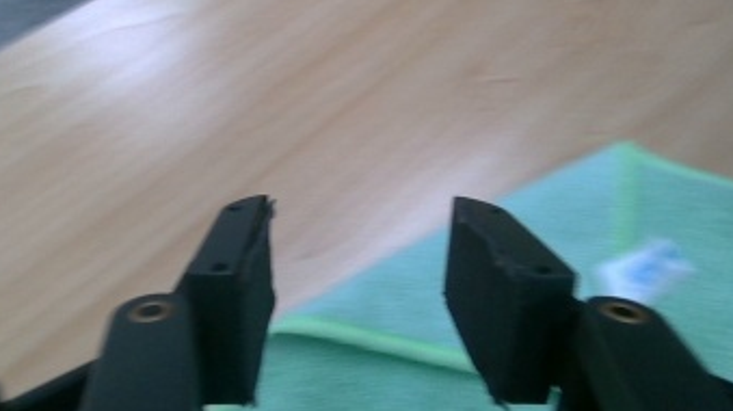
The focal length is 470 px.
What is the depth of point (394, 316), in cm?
19.6
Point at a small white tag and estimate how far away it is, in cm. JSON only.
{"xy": [641, 275], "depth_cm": 20.6}
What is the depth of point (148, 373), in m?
0.062
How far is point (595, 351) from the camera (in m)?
0.068
